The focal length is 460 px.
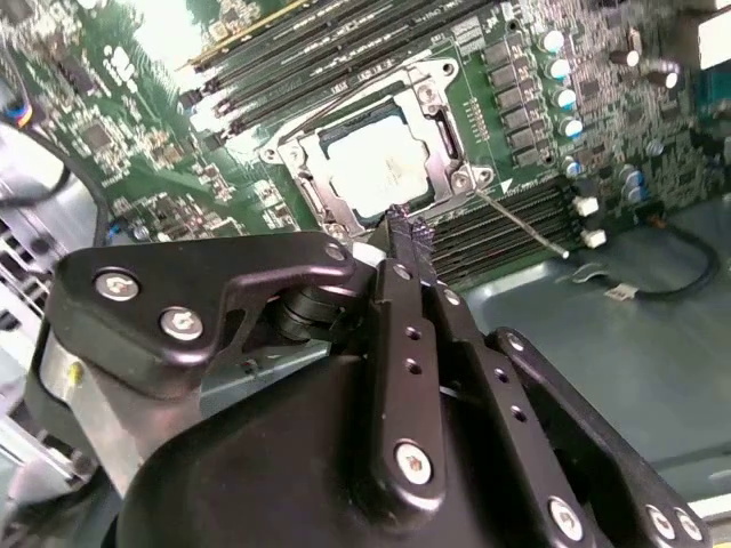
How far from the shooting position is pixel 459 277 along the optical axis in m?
0.26

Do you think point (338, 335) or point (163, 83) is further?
point (163, 83)

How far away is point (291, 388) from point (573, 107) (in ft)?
0.66

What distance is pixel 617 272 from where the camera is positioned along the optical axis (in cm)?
22.9

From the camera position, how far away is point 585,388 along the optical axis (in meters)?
0.18

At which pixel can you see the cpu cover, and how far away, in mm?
(446,127), 216 mm

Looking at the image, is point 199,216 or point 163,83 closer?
point 163,83

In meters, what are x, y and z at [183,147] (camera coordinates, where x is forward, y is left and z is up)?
(0.226, 0.090, 0.062)

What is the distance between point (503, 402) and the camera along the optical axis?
84 millimetres

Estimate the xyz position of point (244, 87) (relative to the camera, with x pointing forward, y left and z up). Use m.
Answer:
(0.207, 0.054, 0.085)

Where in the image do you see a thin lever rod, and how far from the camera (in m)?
(520, 223), 0.242 m

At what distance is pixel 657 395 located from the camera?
0.556 feet

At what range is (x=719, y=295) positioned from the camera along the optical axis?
191 mm

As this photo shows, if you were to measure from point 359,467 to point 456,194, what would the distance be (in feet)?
0.61

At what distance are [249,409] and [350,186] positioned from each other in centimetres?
17.3

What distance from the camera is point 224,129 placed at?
0.22 metres

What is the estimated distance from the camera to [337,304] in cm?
11.0

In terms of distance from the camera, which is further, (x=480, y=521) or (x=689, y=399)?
(x=689, y=399)

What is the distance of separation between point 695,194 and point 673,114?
48 millimetres
